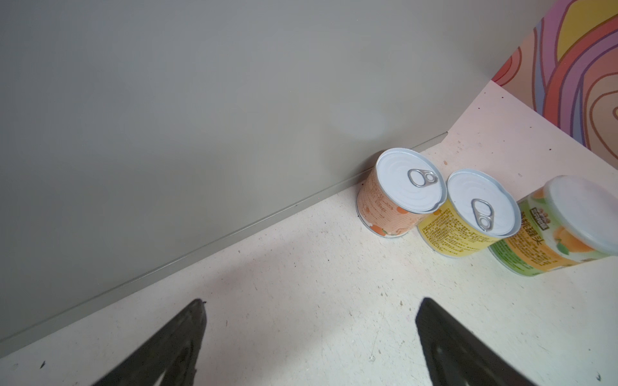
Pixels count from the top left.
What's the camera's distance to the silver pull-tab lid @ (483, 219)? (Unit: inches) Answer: about 8.3in
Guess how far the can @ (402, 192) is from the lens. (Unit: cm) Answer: about 21.2cm
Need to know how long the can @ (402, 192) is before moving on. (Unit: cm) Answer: about 9.6cm
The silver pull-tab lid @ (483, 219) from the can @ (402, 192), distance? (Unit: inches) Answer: about 3.3in
